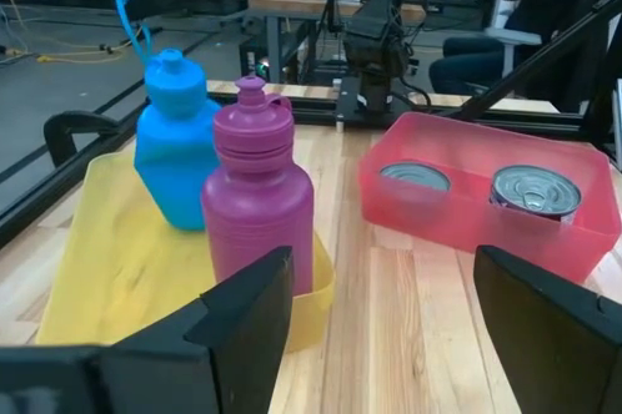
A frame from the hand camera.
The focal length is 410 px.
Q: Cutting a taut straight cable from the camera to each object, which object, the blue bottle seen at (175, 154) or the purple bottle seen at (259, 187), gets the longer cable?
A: The blue bottle.
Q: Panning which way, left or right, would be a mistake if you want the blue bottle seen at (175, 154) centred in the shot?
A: Right.
